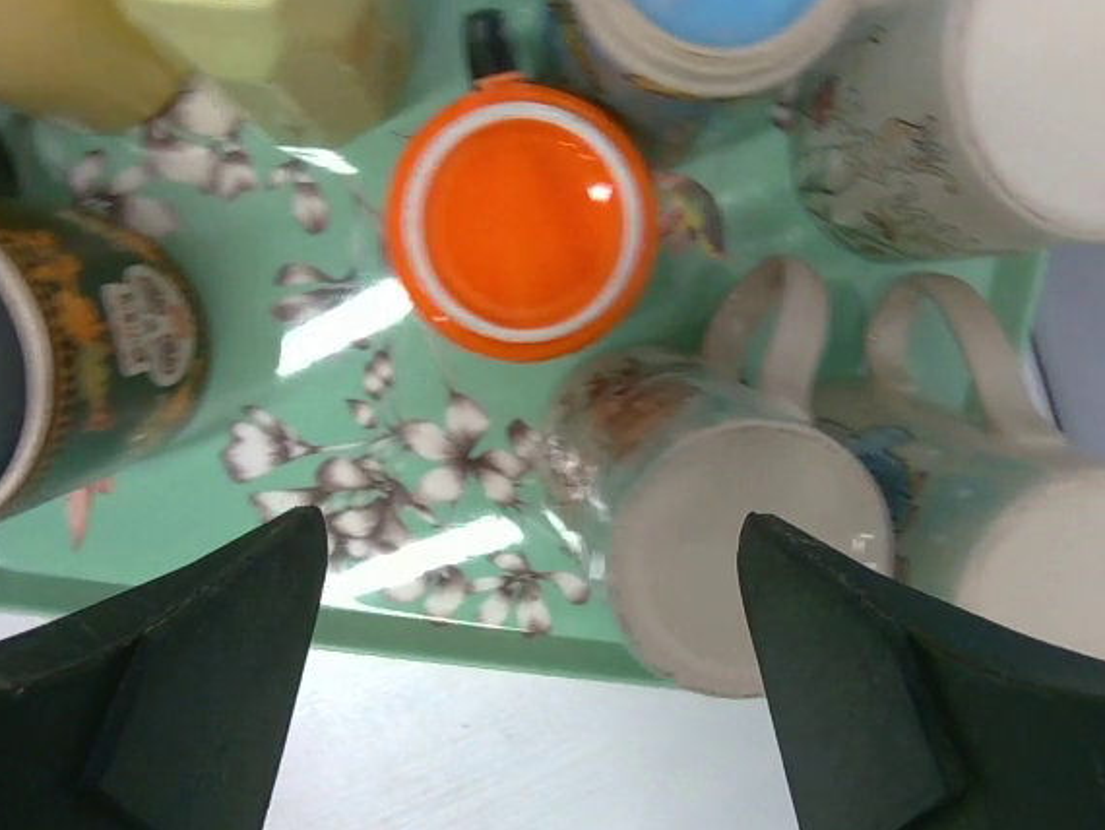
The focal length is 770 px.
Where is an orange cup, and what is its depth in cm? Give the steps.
Position in the image: (522, 212)
Edge pixels: (422, 129), (622, 316)
Size in the image = √((622 − 422)² + (316 − 129)²) = 274 px
Actual size ≈ 7.9 cm
Depth = focal length × actual size ÷ size in the image = 770 × 7.9 ÷ 274 = 22.2 cm
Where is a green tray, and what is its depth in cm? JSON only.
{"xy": [454, 567], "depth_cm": 32.9}
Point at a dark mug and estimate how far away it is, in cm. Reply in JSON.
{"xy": [70, 363], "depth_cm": 20.6}
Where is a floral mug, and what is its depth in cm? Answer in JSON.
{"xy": [663, 448], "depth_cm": 18.7}
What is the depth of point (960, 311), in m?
0.252
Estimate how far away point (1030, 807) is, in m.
0.062
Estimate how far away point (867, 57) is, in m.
0.245
